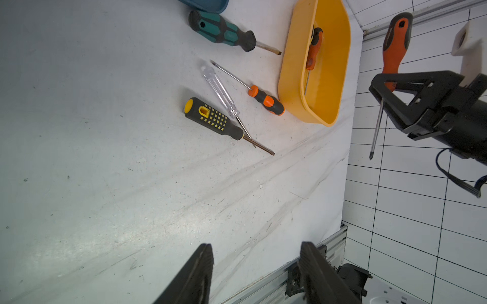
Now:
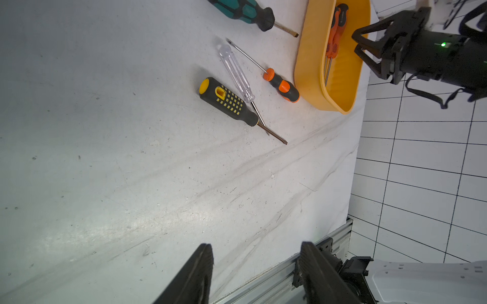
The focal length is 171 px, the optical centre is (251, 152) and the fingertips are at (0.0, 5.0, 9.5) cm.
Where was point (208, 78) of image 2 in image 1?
[192, 98]
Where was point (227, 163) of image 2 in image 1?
[214, 176]
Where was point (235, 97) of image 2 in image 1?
[219, 115]
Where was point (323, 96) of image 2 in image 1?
[305, 110]
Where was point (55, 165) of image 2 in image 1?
[45, 185]
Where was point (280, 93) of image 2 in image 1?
[266, 108]
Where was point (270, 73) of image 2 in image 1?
[254, 90]
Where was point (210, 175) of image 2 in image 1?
[197, 188]
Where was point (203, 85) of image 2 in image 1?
[188, 105]
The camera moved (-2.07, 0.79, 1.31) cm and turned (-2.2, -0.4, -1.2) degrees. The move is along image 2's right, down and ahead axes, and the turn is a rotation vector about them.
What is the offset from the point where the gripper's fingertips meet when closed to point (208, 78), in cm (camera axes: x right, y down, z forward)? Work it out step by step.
Match in image 1: (192, 98)
Lens distortion: small
Corrected for the turn = (192, 98) rotated by (2.2, 0.4, 1.2) degrees = (194, 90)
Disparity in x = 194 − 208 = -14 px
Pixels from centre = 194 − 251 = -57 px
Depth = (focal length × move right − pixels from centre × move ahead) ÷ disparity = (171 × (-2.07) − (-57) × 1.31) ÷ (-14) = (-353.97 − (-74.67)) ÷ (-14) = -279.3 ÷ (-14) = 19.9 cm
Right of the camera ≈ -5.0 cm
Down from the camera ≈ -8.1 cm
From the fingertips = (right, down, depth) − fingertips = (-5.0, -8.1, 19.9) − (0.0, 5.0, 9.5) = (-5.0, -13.1, 10.4) cm
Between the fingers? no
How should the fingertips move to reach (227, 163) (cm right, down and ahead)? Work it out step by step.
Match in image 1: (214, 176)
Lens distortion: small
Corrected for the turn = (214, 176) rotated by (2.2, 0.4, 1.2) degrees = (215, 169)
Disparity in x = 215 − 227 = -12 px
Pixels from centre = 215 − 251 = -36 px
Depth = (focal length × move right − pixels from centre × move ahead) ÷ disparity = (171 × (-2.07) − (-36) × 1.31) ÷ (-12) = (-353.97 − (-47.16)) ÷ (-12) = -306.81 ÷ (-12) = 25.6 cm
Right of the camera ≈ -3.7 cm
Down from the camera ≈ 1.5 cm
From the fingertips = (right, down, depth) − fingertips = (-3.7, 1.5, 25.6) − (0.0, 5.0, 9.5) = (-3.7, -3.5, 16.1) cm
Between the fingers? no
